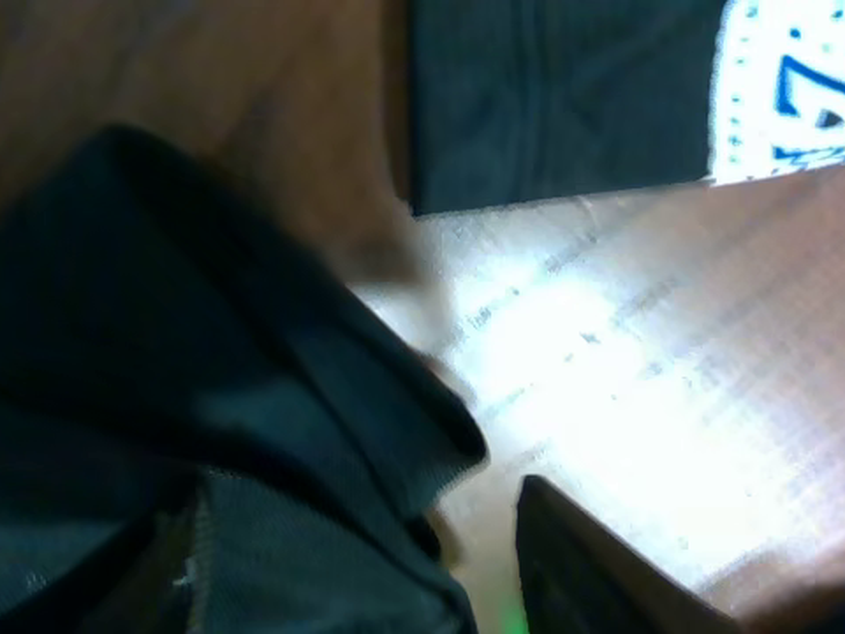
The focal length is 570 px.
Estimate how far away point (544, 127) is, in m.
0.09
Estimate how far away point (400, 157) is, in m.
0.09
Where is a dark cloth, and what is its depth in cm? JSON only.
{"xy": [143, 375], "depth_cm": 9.3}
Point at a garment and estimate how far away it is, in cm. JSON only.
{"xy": [585, 97], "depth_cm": 8.6}
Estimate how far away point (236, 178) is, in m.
0.09
